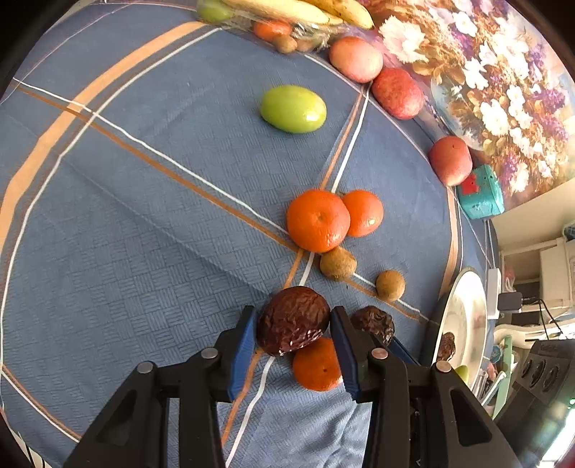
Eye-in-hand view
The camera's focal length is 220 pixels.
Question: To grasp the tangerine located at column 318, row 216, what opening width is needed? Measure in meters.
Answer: That'd be about 0.039 meters.

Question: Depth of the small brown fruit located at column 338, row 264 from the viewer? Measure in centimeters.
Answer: The small brown fruit located at column 338, row 264 sits about 14.0 centimeters away.

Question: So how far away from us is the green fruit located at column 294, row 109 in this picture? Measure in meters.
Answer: Somewhere near 0.137 meters.

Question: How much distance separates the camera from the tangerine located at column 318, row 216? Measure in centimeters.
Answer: Maybe 12.6 centimeters.

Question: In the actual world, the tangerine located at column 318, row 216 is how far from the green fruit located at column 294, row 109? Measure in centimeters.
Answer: It comes to 8.5 centimeters.

